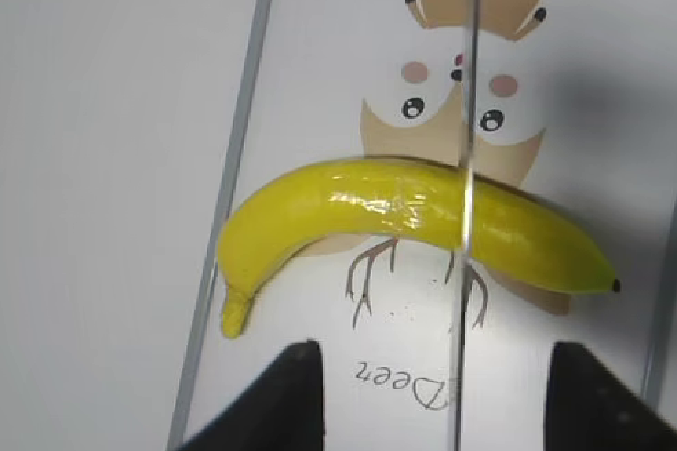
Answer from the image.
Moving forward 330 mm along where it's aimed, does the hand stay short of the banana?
nope
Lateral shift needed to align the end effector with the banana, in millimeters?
left 9 mm
